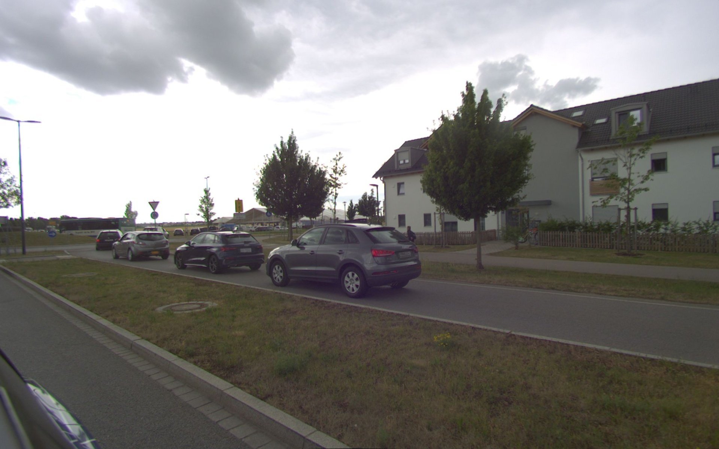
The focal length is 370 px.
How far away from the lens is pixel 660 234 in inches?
736

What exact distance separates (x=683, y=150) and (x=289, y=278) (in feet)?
78.4

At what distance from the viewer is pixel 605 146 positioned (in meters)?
22.9

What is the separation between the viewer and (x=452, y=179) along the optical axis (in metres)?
13.2

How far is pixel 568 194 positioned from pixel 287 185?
729 inches

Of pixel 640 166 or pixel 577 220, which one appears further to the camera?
pixel 577 220

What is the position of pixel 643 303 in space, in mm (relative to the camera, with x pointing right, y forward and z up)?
(5289, 6828, -1427)

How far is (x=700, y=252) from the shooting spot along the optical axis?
17466 millimetres

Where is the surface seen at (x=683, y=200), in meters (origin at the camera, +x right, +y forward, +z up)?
(18.60, 21.06, 1.24)

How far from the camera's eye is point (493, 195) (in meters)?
13.2

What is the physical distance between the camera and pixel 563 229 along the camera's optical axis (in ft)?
71.7

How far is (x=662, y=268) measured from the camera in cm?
1359

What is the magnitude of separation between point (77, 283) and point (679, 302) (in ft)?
45.3

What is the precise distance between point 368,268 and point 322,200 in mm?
14856

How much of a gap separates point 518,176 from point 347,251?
26.5ft

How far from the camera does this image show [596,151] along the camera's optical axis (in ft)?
78.1

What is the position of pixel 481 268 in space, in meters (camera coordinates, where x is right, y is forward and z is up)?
(4.90, 14.41, -1.69)

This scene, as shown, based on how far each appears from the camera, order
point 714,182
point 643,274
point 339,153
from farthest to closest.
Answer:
point 339,153, point 714,182, point 643,274

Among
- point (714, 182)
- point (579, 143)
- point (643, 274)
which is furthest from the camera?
point (579, 143)

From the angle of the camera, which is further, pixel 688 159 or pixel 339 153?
pixel 339 153

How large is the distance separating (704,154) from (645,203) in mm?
3598

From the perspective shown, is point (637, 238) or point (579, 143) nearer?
point (637, 238)

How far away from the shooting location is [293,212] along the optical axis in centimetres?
2245
